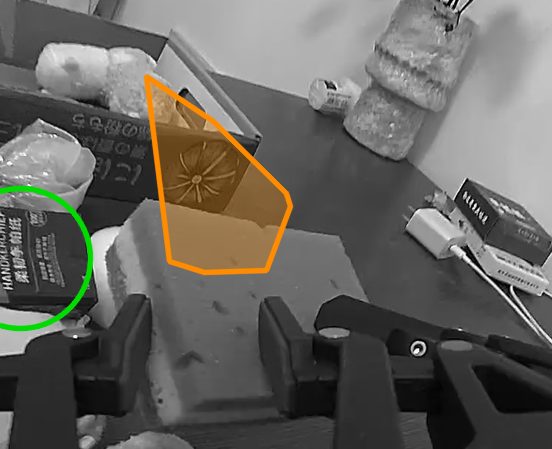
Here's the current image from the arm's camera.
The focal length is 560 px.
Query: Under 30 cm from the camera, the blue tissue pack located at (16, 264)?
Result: yes
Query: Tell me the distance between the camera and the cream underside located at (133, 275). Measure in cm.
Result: approximately 15.7 cm
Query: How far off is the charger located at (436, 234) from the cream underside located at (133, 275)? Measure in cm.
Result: approximately 45.9 cm
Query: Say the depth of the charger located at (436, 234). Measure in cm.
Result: approximately 56.6 cm
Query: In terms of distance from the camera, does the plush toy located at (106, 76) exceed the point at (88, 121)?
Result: yes
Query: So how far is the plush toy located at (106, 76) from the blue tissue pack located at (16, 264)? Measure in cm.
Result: approximately 27.8 cm
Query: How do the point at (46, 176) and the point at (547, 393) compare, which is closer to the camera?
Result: the point at (547, 393)
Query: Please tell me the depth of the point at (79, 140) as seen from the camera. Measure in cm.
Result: approximately 33.7 cm
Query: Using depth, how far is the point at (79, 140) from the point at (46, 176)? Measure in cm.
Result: approximately 5.5 cm
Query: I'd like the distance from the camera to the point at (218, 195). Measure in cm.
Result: approximately 42.4 cm
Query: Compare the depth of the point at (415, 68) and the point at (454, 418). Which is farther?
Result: the point at (415, 68)
